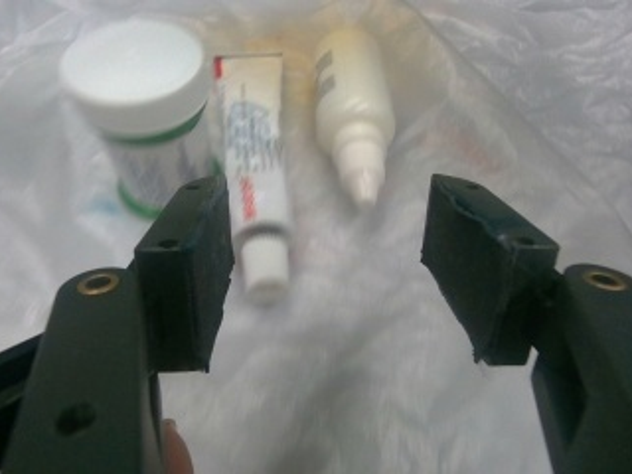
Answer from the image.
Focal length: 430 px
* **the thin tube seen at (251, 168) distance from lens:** 159 mm
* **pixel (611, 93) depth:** 206 mm
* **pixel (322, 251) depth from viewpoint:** 154 mm
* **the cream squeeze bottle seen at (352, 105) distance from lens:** 170 mm
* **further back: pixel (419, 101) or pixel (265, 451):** pixel (419, 101)
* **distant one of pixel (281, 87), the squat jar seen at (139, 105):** pixel (281, 87)
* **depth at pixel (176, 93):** 122 mm
